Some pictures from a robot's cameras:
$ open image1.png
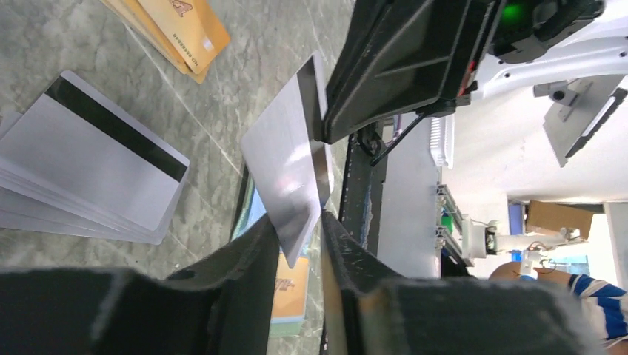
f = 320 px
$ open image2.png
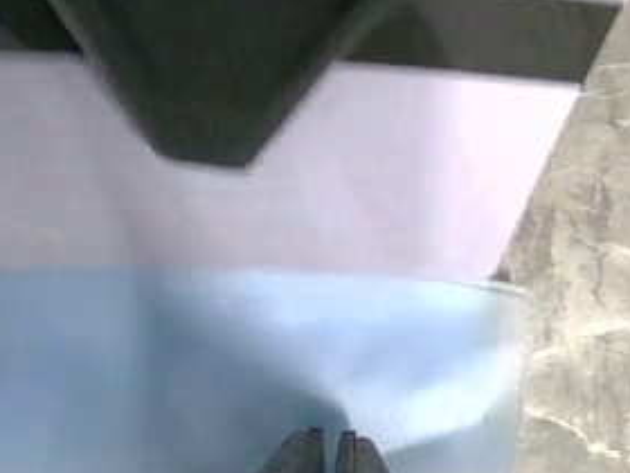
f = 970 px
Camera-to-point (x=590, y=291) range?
approximately 16.4 centimetres
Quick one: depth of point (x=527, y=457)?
approximately 16.8 centimetres
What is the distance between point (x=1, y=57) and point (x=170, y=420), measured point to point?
approximately 5.6 centimetres
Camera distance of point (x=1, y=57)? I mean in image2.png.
approximately 11.3 centimetres
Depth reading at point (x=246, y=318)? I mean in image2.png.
approximately 14.0 centimetres
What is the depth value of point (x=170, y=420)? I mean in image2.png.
approximately 14.1 centimetres
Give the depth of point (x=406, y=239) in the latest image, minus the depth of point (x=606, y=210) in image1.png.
-201.8 centimetres
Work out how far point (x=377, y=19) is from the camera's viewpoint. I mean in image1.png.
approximately 13.9 centimetres
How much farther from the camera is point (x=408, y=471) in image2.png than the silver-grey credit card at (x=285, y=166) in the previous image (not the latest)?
3.3 centimetres
